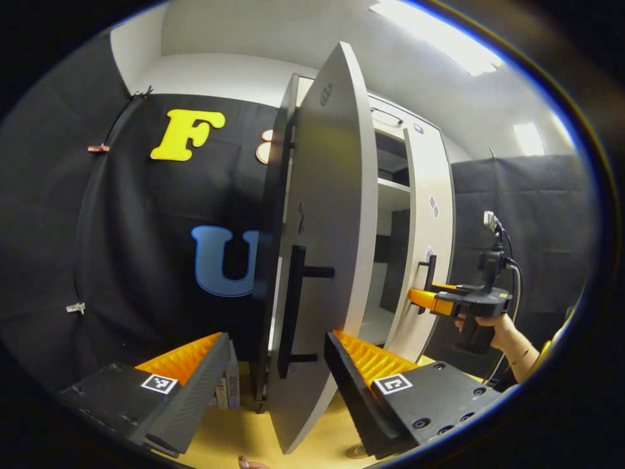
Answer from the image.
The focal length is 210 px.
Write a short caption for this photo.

Two grippers at an open cabinet

Which is the far one, point (241, 319) or point (133, 284)?

Point (241, 319)

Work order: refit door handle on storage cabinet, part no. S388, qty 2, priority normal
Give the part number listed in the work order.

S388

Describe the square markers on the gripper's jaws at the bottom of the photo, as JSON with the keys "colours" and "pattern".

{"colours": ["black", "white"], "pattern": "blocky fiducial marker"}

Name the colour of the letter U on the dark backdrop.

Blue

Tell me the distance between point (105, 193) and the cabinet located at (392, 215).

Around 1119 mm

Depth reading at the cabinet located at (392, 215)?

Around 812 mm

